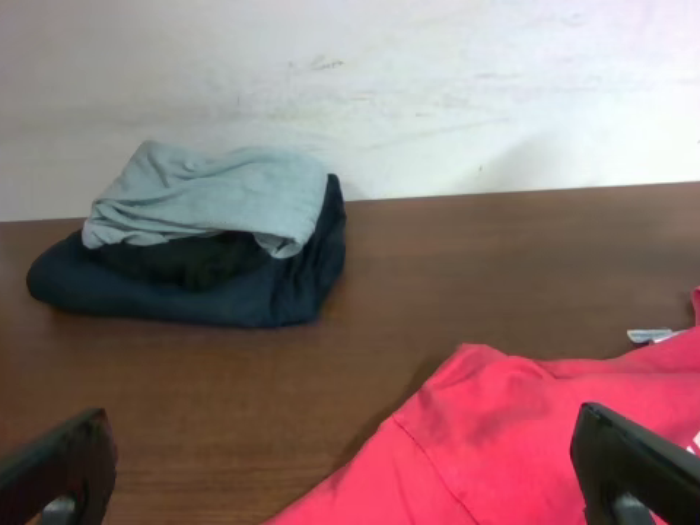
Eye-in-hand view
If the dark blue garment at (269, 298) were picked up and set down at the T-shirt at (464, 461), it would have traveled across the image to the right.
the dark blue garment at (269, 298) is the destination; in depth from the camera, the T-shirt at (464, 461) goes farther
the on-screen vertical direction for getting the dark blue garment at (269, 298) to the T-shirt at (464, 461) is down
